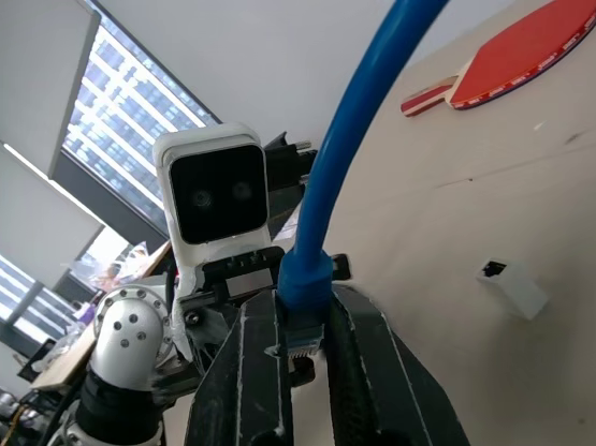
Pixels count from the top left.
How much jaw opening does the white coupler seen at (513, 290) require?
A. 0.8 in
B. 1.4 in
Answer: A. 0.8 in
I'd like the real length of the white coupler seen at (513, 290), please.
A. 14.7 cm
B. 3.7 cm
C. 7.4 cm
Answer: B. 3.7 cm
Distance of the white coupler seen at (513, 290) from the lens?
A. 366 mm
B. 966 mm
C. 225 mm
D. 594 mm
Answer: C. 225 mm
